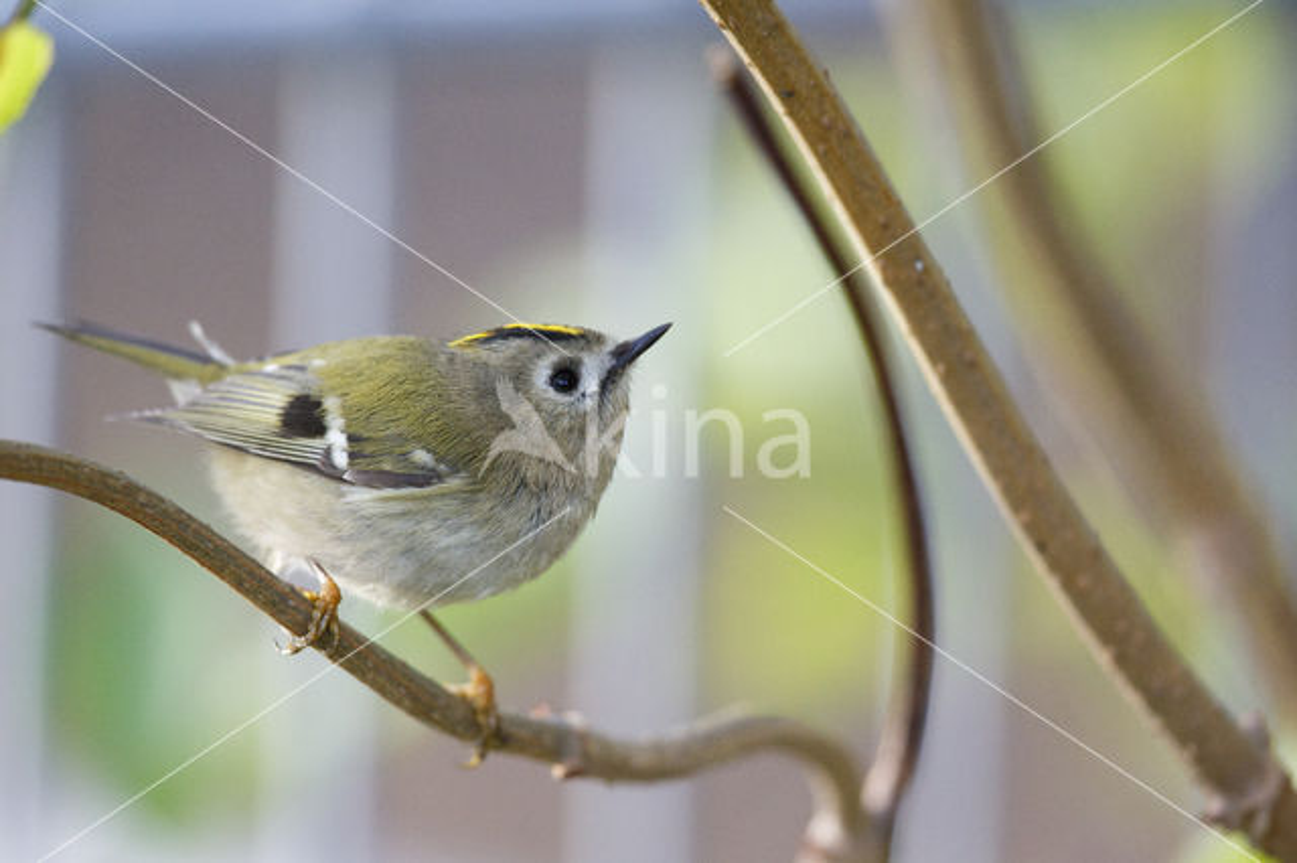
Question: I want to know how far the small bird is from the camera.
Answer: 29.4cm

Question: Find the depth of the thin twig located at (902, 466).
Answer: 24.0cm

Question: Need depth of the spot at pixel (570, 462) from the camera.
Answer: 29.8cm

